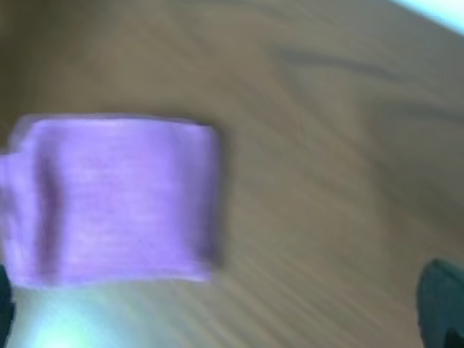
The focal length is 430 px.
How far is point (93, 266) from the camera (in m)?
0.310
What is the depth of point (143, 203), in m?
0.305
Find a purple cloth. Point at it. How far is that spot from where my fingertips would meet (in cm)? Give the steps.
Where the fingertips would meet: pixel (206, 294), depth ≈ 9.5 cm
Purple cloth: pixel (101, 183), depth ≈ 31.1 cm
Ahead = object depth - fingertip depth = 31.1 - 9.5 = 21.6 cm
Right of the fingertips ≈ -7.7 cm
Down from the fingertips ≈ -0.1 cm
Distance = √(ahead² + right² + down²) = √(21.6² + (-7.7)² + (-0.1)²) = 22.9 cm
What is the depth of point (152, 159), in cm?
31.2
